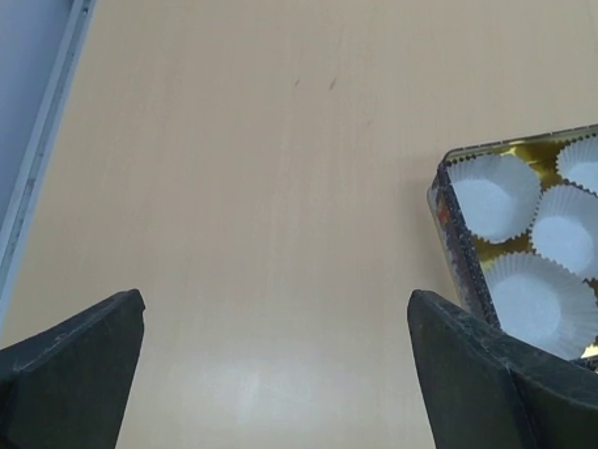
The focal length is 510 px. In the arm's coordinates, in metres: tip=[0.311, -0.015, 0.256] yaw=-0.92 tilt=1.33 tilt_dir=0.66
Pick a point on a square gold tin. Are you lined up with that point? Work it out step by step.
Square gold tin: pixel (470, 255)
Spot straight below the gripper: (301, 409)
Gap right in the image ≈ 0.121 m
Gap up in the image ≈ 0.096 m
Image right, in the arm's axes = (cos(yaw), sin(yaw)) = (cos(-0.92), sin(-0.92)) = (0.606, -0.796)
Image up, in the arm's axes = (-sin(yaw), cos(yaw)) = (0.796, 0.606)
Move = gap right × image right + gap up × image up = 0.121 × (0.606, -0.796) + 0.096 × (0.796, 0.606) = (0.150, -0.038) m
New position = tip + move = (0.311, -0.015) + (0.150, -0.038) = (0.461, -0.053) m
Length of the move = √(0.150² + (-0.038)²) = 0.155 m
Lined up (within 0.02 m)? 0.155 ≥ 0.02, so no
